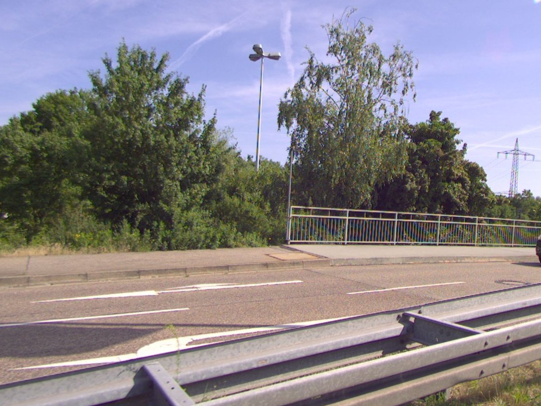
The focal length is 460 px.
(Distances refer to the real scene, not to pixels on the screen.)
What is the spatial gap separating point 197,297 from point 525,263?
33.7ft

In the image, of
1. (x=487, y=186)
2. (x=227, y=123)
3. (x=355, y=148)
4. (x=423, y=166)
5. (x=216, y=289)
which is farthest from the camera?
(x=227, y=123)

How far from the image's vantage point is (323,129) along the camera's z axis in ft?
52.1

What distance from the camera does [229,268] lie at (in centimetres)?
1079

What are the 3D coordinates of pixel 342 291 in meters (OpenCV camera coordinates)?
(1.24, 1.45, 7.83)

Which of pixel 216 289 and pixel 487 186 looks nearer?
pixel 216 289

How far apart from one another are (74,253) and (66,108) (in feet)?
128

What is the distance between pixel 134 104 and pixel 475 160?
1532 cm

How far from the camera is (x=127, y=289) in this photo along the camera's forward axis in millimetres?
8155

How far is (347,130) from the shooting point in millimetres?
17139

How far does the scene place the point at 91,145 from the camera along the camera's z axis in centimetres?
1681

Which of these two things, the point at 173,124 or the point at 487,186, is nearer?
the point at 173,124

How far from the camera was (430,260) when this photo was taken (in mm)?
13132

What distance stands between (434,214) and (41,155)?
15.5m

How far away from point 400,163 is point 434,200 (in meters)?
3.10

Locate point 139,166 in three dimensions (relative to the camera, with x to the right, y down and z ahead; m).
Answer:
(-4.42, -1.18, 16.25)

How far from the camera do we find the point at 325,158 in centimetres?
1639

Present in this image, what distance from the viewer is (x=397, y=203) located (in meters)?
18.6

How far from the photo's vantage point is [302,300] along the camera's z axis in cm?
716

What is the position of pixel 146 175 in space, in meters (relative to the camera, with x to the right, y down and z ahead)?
(-3.81, -0.81, 14.84)

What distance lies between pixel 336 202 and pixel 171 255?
754cm

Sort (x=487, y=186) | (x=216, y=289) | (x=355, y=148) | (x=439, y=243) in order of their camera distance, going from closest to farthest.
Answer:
(x=216, y=289) < (x=355, y=148) < (x=439, y=243) < (x=487, y=186)

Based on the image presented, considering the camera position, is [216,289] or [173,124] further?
[173,124]
